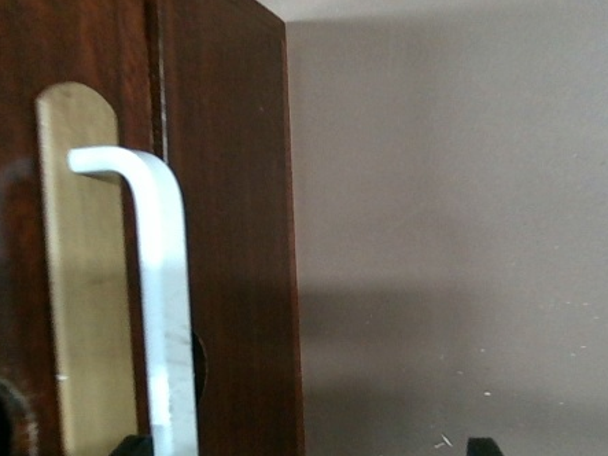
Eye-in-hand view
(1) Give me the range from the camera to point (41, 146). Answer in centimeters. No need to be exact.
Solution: 16 centimeters
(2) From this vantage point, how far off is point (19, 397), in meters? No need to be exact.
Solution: 0.15 meters
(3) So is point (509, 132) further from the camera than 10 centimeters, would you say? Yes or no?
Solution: yes
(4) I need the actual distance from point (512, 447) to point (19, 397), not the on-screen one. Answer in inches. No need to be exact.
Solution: 9 inches
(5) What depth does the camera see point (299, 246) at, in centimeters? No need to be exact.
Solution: 31 centimeters
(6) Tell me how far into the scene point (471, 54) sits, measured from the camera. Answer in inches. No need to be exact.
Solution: 10 inches
